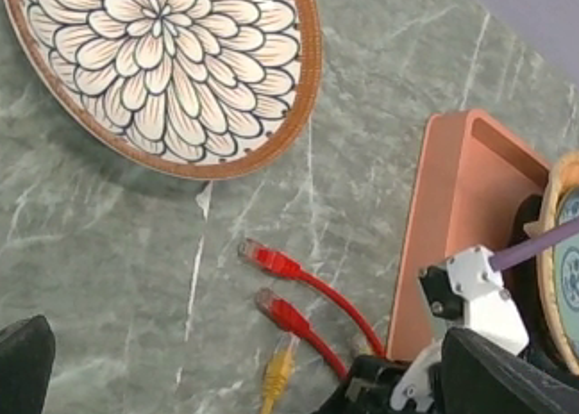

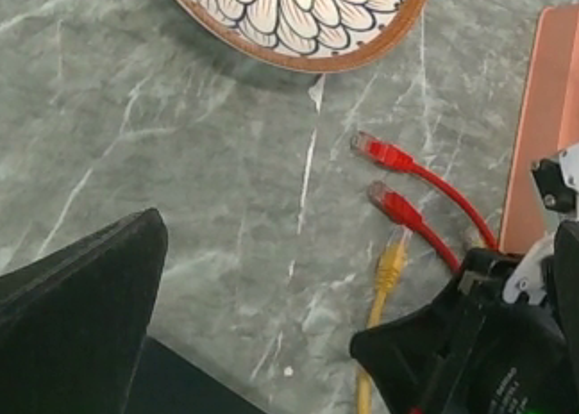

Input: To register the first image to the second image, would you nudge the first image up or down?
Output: up
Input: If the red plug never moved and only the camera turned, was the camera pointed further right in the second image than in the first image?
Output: no
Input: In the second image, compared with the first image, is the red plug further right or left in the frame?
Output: right
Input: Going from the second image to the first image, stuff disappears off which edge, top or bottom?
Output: bottom
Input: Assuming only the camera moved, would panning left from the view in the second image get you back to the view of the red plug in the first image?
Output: no
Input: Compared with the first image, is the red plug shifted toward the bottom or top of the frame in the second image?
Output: top
